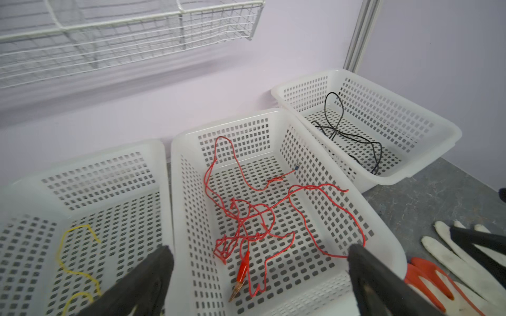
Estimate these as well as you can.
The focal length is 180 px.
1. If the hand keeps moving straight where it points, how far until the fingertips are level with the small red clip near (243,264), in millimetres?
123 mm
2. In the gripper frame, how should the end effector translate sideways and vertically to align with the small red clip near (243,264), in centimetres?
Left by 1.9 cm and down by 18.9 cm
